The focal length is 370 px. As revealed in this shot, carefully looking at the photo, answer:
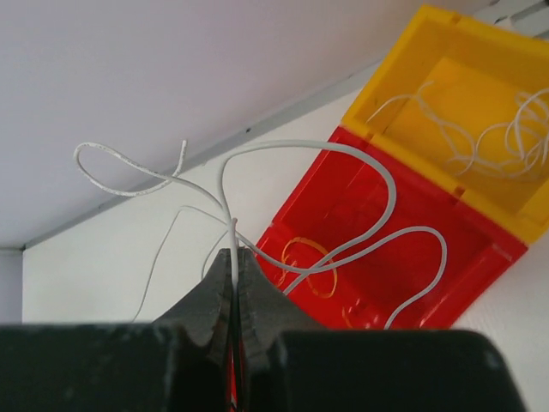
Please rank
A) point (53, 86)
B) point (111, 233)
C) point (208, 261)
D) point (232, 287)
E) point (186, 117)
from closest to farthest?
point (232, 287), point (53, 86), point (186, 117), point (208, 261), point (111, 233)

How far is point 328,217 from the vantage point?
43.1cm

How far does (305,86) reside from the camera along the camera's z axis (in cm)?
46.5

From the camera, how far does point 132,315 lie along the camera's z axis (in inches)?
24.89

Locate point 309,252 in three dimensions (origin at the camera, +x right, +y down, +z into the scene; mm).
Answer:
(33, 45, 364)

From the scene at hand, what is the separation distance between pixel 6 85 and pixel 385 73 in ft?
1.228

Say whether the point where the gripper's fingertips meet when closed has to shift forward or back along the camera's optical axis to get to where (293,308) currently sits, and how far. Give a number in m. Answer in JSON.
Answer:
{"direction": "back", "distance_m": 0.063}

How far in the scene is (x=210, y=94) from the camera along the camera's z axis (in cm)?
44.4

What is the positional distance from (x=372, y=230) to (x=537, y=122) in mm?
167

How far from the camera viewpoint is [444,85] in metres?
0.383

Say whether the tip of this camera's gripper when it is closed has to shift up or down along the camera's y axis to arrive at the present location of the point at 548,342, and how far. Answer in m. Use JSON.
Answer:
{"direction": "down", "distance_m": 0.092}

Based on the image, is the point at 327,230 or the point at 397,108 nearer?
the point at 397,108

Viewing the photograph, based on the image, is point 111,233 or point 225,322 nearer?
point 225,322

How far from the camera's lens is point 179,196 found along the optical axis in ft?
1.968

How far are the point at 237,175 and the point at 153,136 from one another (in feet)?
0.432

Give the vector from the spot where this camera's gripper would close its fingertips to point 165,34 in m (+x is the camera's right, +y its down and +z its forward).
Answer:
(-0.086, -0.179, 0.188)

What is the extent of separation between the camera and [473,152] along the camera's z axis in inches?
14.12

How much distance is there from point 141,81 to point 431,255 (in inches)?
13.79

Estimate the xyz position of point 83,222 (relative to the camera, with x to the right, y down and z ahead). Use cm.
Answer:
(-41.6, 3.7, 77.0)

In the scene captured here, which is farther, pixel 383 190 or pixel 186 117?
pixel 186 117

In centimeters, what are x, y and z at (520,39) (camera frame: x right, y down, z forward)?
(18.0, -12.3, 28.9)

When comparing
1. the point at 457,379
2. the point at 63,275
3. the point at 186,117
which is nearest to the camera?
the point at 457,379

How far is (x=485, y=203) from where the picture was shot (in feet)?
0.958

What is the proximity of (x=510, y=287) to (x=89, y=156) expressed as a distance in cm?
54.3

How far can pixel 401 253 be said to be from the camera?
0.388 m

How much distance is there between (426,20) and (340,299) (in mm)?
255

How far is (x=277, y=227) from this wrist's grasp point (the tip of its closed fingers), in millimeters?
236
